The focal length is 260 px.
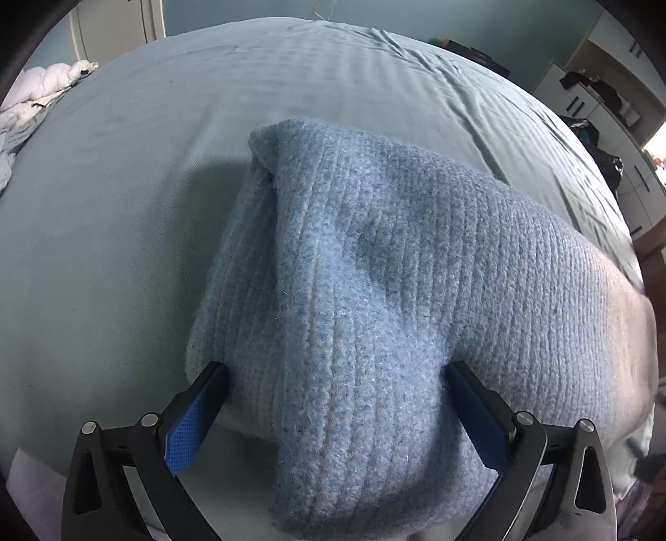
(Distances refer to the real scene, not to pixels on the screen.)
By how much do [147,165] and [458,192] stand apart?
9.74 inches

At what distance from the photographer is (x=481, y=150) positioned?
23.1cm

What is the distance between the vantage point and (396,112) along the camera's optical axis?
0.221 meters

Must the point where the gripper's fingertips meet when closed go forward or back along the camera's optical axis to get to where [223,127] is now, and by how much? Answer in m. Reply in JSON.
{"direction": "forward", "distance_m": 0.059}

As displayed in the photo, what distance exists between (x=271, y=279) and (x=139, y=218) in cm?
13.7

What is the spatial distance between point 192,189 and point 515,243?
0.219 m

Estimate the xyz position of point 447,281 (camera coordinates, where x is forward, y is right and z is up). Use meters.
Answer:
(0.109, 0.050, 0.002)

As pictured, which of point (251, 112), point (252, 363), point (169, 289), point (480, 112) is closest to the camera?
point (252, 363)

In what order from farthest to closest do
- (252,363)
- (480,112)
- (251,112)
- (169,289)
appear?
(480,112)
(251,112)
(169,289)
(252,363)

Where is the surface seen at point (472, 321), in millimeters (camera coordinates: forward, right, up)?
(107, 63, -16)

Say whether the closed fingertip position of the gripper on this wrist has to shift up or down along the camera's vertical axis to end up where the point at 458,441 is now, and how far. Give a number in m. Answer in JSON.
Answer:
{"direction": "down", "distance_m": 0.035}

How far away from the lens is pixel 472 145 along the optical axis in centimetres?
23.0

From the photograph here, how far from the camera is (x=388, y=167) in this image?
127mm

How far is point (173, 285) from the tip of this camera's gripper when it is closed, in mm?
109

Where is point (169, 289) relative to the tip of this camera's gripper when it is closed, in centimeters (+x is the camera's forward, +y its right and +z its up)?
(0.6, -10.6, 3.3)

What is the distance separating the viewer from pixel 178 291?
137 millimetres

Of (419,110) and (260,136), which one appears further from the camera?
(419,110)

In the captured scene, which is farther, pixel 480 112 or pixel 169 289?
pixel 480 112

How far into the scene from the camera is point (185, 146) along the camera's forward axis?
17.6cm

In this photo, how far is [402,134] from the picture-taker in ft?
0.678

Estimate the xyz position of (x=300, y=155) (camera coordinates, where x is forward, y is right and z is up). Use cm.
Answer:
(11.4, -1.8, 6.5)

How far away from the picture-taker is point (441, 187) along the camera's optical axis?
4.77 inches

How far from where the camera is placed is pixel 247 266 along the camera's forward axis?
110mm

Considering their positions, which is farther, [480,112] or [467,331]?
[480,112]

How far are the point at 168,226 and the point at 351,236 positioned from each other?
135 mm

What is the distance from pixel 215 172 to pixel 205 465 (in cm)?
20.2

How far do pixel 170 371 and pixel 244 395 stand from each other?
62mm
